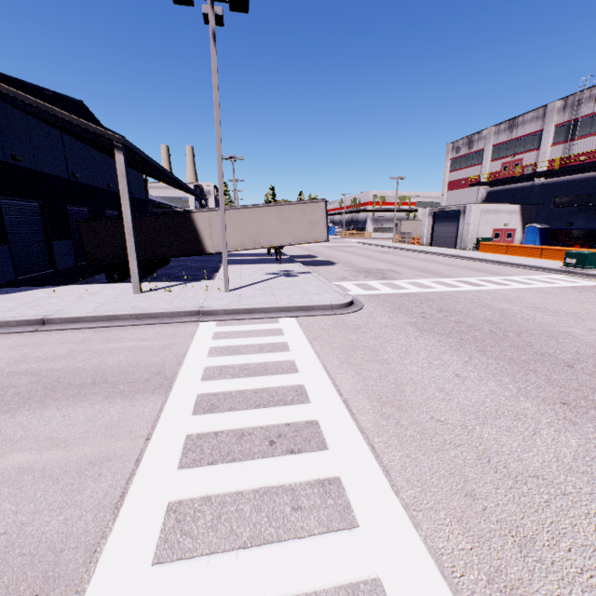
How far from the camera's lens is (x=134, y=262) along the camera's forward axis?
440 inches

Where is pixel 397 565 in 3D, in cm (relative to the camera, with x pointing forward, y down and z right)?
(255, 229, 85)

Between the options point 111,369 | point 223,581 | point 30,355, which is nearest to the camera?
point 223,581

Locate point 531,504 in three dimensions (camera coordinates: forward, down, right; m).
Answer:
(3.12, 2.16, 2.44)

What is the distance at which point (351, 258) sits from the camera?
1061 inches

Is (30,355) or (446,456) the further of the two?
(30,355)

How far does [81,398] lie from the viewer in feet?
16.4

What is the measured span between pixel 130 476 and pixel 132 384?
2.32 m

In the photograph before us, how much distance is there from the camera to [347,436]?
4.12 m

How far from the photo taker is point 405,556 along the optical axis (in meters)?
2.62

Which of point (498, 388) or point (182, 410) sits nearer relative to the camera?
point (182, 410)

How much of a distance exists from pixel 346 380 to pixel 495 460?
2499 mm

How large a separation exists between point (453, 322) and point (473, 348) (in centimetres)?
204

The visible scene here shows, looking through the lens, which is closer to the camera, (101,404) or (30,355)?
(101,404)

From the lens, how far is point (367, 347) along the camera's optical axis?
712 centimetres

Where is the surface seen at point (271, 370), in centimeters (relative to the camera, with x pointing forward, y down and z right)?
(601, 146, -54)

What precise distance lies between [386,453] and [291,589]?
1.89 metres

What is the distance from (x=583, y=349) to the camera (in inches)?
277

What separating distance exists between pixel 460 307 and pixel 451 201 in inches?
1669

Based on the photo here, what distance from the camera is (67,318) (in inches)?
337

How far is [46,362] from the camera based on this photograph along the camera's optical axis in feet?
20.6

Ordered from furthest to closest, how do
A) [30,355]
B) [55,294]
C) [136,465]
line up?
[55,294]
[30,355]
[136,465]

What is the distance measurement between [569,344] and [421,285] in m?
7.53
